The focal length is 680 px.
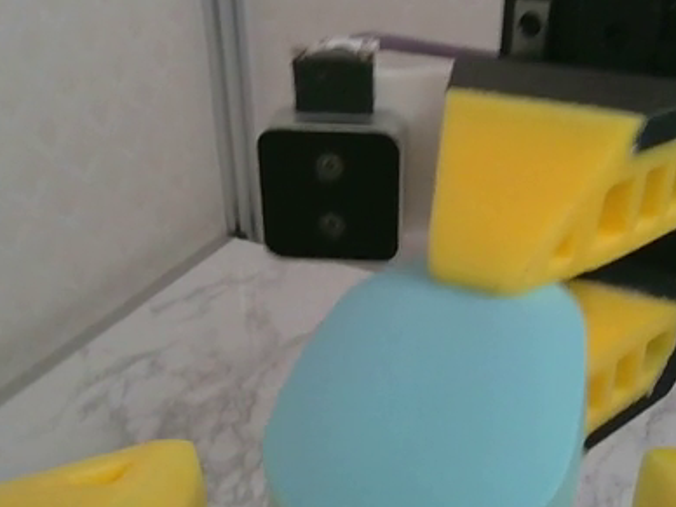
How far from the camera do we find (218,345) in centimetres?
66.3

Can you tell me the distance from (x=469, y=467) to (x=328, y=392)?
2.2cm

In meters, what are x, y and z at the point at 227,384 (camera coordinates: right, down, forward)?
(-0.096, 0.116, 0.612)

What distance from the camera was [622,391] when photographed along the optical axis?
0.136 metres

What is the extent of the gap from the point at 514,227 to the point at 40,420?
565mm

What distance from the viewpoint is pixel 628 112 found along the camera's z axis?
10.6 cm

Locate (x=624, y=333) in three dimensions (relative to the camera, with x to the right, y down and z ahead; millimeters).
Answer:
(56, 16, 128)

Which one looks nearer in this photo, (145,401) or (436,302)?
(436,302)

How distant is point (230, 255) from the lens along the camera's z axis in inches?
32.40

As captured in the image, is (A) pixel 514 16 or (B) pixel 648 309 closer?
(B) pixel 648 309

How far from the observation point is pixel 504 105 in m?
0.112

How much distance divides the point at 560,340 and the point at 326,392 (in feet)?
0.109

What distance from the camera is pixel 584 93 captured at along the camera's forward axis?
0.117 meters

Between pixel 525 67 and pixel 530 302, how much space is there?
0.196 feet

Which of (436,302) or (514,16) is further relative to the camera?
(514,16)

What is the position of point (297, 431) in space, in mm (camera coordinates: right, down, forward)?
(-5, 22, 85)

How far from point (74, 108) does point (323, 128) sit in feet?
1.714

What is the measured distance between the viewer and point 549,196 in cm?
10.2

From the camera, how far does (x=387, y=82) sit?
0.201 meters

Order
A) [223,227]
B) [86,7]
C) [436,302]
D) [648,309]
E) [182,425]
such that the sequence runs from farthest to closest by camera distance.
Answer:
[223,227]
[86,7]
[182,425]
[648,309]
[436,302]

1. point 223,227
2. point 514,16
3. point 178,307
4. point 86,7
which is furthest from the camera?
point 223,227

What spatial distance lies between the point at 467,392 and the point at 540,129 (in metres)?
0.048

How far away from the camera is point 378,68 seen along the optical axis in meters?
0.203
